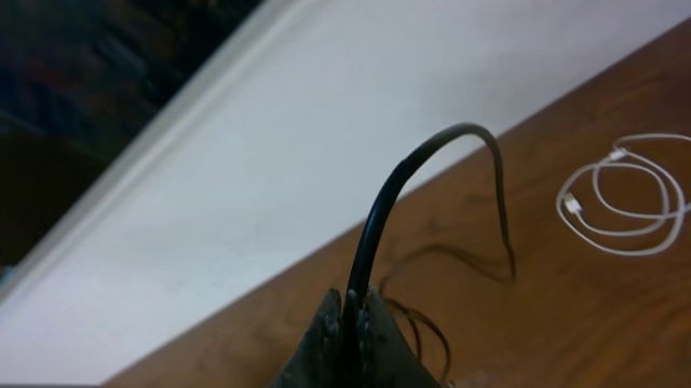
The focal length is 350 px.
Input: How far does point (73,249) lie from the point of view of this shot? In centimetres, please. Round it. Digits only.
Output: 57
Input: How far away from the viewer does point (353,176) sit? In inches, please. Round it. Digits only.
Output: 23
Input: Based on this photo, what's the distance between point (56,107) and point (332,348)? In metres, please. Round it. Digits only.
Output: 1.52
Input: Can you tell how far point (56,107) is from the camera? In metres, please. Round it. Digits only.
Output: 1.18
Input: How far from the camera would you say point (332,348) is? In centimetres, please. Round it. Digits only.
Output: 6
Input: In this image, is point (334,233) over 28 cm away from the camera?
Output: yes
